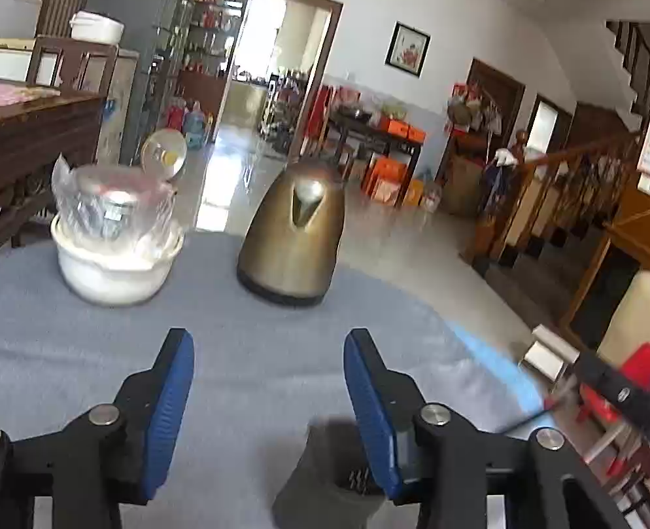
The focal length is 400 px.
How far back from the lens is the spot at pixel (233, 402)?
40.5 cm.
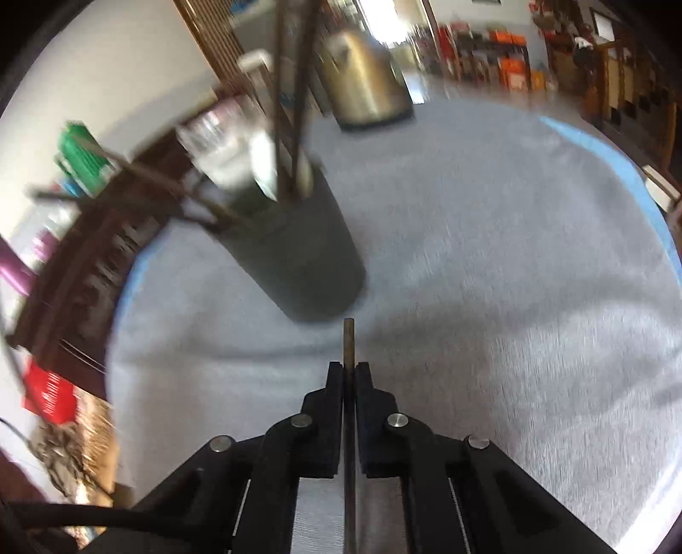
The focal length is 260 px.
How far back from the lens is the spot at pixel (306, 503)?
12.5 cm.
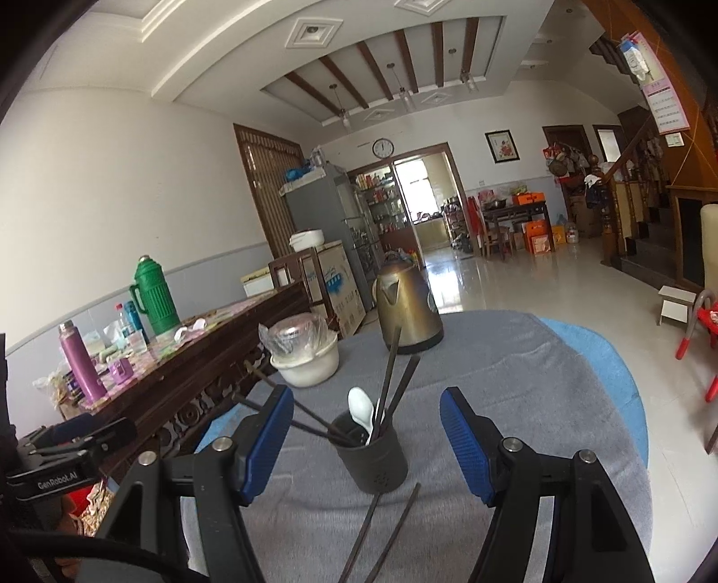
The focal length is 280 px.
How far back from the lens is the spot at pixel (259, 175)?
257.6 cm.
